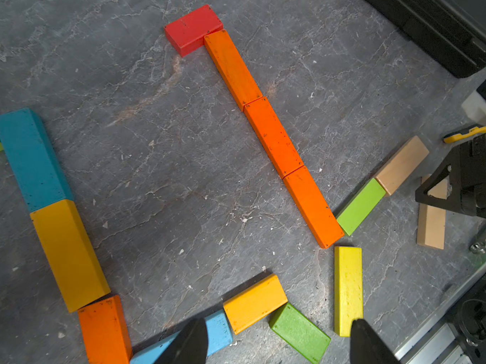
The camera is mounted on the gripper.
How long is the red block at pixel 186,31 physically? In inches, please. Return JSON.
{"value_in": 2.5}
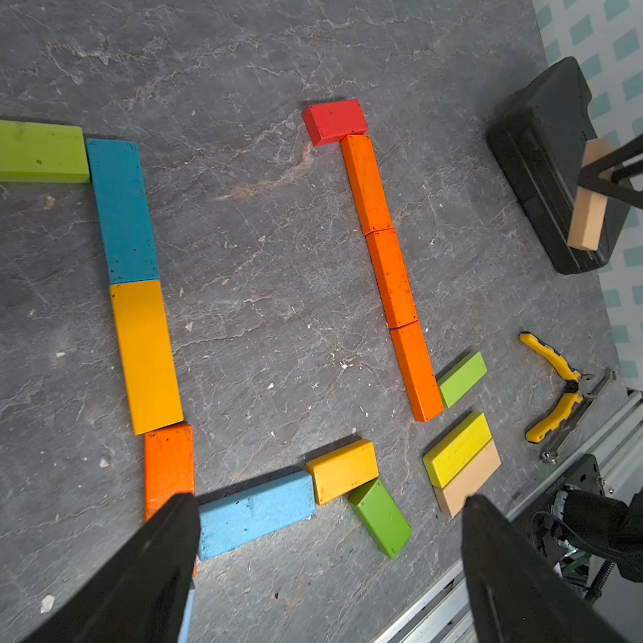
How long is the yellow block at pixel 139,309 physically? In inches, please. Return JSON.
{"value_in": 3.5}
